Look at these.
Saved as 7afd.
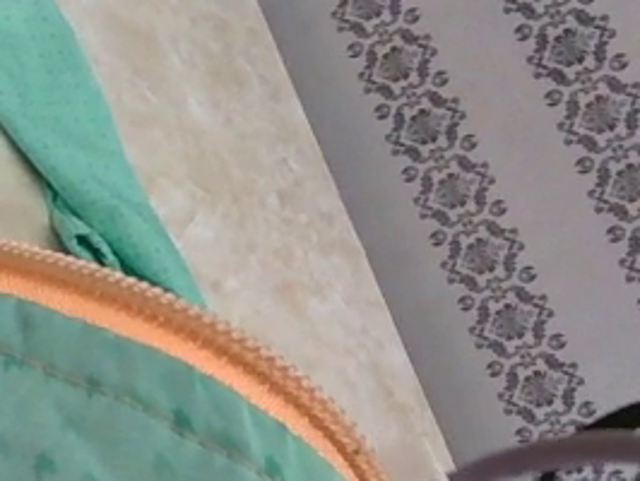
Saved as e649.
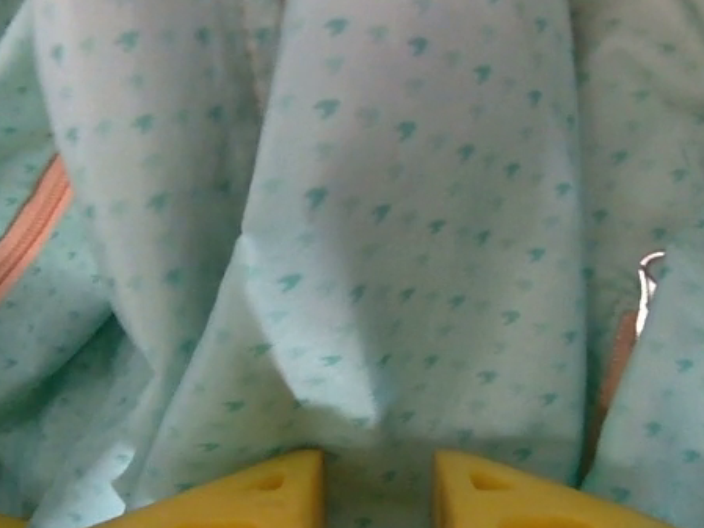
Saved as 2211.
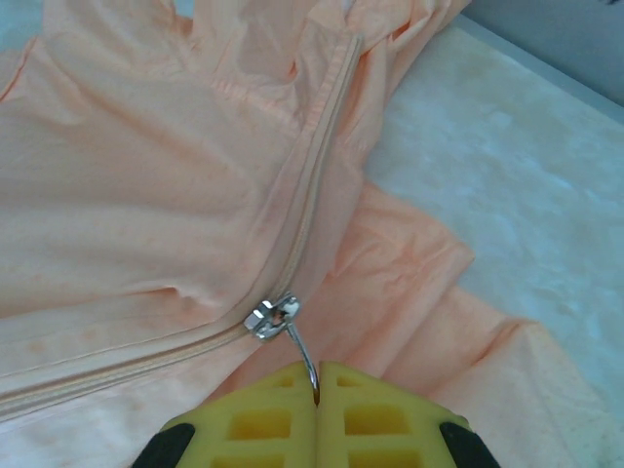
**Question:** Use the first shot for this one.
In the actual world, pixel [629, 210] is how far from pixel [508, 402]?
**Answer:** 18.0 cm

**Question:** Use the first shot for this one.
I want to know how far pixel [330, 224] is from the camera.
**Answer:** 71.7 cm

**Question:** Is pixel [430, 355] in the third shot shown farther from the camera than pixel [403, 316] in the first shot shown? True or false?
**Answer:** False

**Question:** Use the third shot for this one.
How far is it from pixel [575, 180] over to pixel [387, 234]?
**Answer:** 13.6 cm

